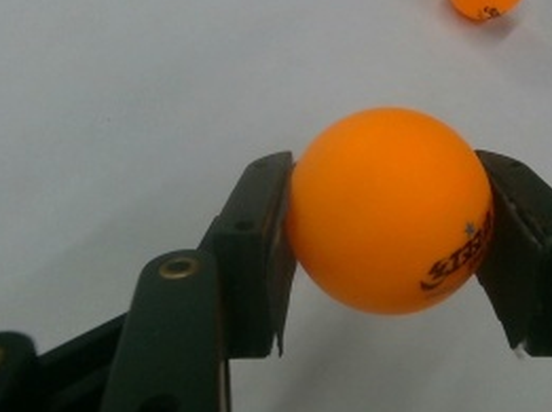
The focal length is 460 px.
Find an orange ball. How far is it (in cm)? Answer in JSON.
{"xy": [390, 191], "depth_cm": 6.6}
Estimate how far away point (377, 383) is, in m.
0.141
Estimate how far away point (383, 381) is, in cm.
14.1
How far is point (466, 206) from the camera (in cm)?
6.8
